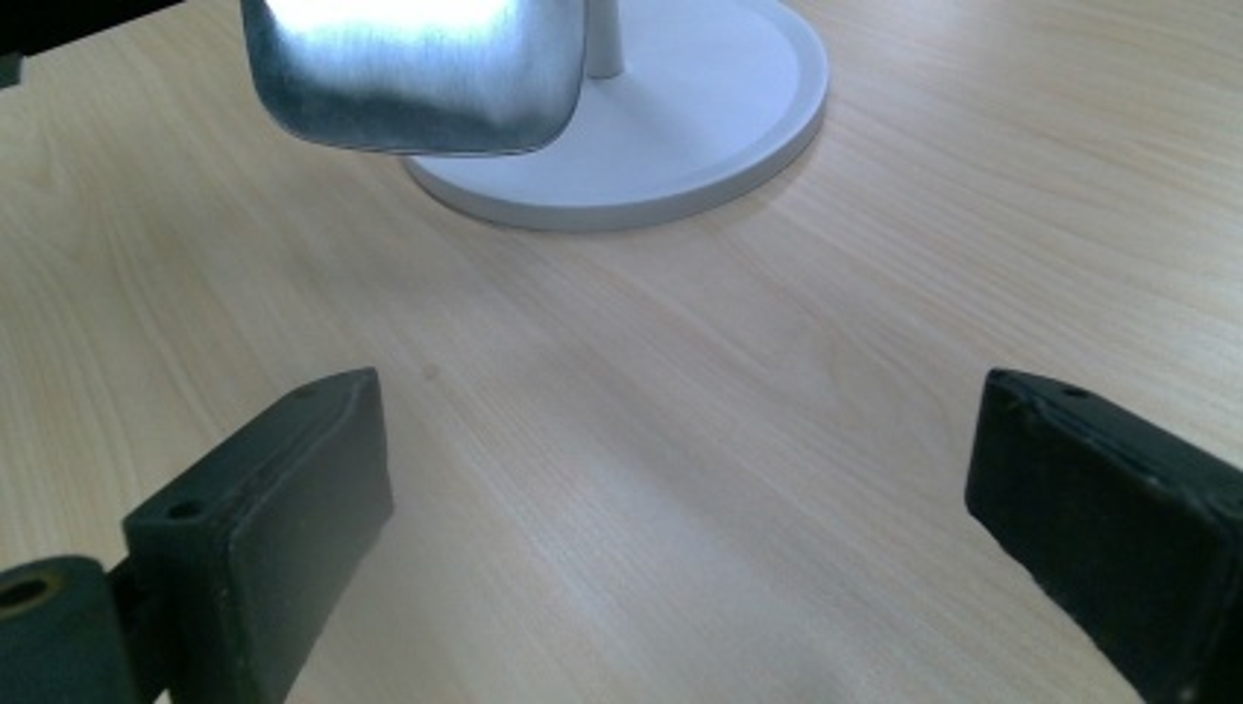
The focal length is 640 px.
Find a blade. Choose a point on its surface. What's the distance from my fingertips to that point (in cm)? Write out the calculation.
Where the fingertips would meet: pixel (670, 388), depth ≈ 11.2 cm
Blade: pixel (411, 77), depth ≈ 17.4 cm
Ahead = object depth - fingertip depth = 17.4 - 11.2 = 6.2 cm
Right of the fingertips ≈ -6.6 cm
Down from the fingertips ≈ -8.1 cm
Distance = sqrt(ahead^2 + right^2 + down^2) = sqrt(6.2^2 + (-6.6)^2 + (-8.1)^2) = 12.1 cm
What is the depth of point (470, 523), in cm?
17.9
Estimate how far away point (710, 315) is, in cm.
21.9
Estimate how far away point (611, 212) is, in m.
0.24
